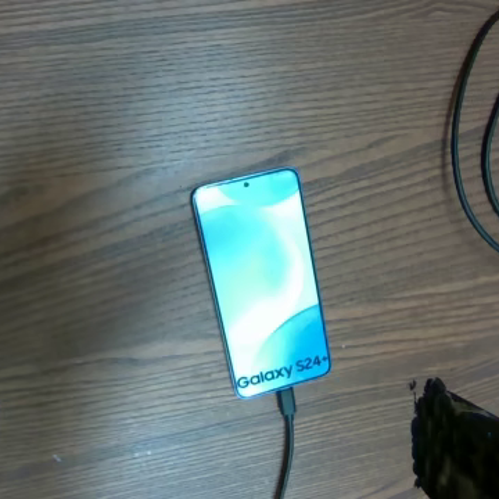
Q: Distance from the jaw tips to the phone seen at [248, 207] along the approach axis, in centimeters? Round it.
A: 22 centimeters
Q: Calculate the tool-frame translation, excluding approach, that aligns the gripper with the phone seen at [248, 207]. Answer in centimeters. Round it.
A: 3 centimeters to the right, 4 centimeters down
